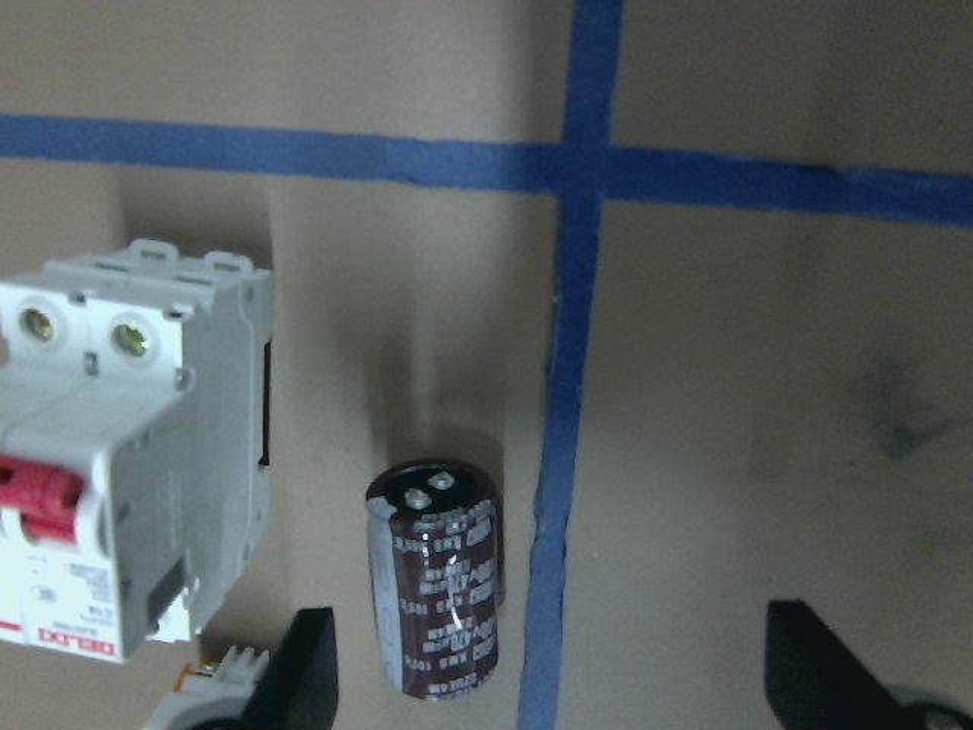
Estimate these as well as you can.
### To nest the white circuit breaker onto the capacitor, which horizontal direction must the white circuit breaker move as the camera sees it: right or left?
right

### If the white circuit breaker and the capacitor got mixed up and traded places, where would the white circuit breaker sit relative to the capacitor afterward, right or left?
right

